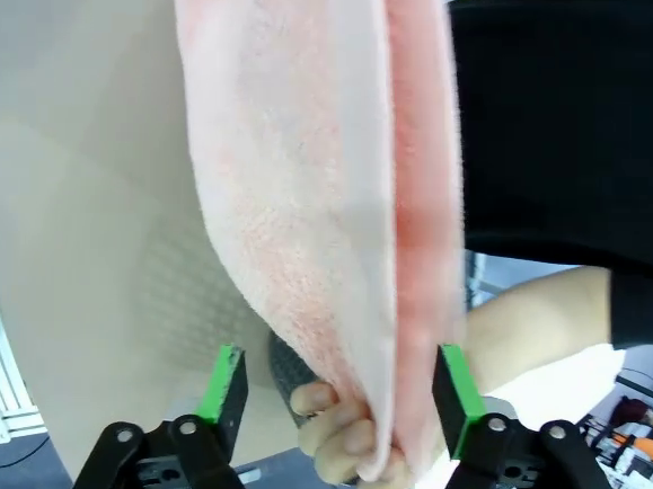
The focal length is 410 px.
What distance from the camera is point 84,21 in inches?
15.69

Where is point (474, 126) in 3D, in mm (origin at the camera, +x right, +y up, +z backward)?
(190, 153, -489)

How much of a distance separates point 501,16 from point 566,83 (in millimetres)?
126

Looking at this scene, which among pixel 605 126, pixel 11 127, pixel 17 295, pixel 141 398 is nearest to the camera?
pixel 605 126

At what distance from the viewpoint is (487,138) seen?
47.6 cm

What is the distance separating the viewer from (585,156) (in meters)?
0.378

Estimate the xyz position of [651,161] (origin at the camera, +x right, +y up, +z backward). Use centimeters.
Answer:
(33.4, 8.8, -31.9)

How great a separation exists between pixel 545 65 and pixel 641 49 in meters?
0.120

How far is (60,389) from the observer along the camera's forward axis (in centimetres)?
46.6

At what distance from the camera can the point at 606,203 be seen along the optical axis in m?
0.376

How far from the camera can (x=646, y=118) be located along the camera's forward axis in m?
0.310

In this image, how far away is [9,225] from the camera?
40.5 centimetres

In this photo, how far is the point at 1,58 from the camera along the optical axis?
356 millimetres

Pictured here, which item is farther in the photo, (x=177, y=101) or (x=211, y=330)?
(x=211, y=330)

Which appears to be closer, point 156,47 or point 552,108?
point 552,108

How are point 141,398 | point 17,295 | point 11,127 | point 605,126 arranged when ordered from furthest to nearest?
point 141,398
point 17,295
point 11,127
point 605,126

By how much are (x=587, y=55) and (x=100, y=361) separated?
713mm

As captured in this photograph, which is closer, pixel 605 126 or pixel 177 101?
pixel 605 126

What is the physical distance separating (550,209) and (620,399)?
464.4 cm

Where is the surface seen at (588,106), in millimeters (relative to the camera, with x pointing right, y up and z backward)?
(282, 151, -360)

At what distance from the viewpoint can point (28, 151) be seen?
40.2 centimetres

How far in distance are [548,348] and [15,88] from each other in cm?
70.7

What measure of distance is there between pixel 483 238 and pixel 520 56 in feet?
0.848
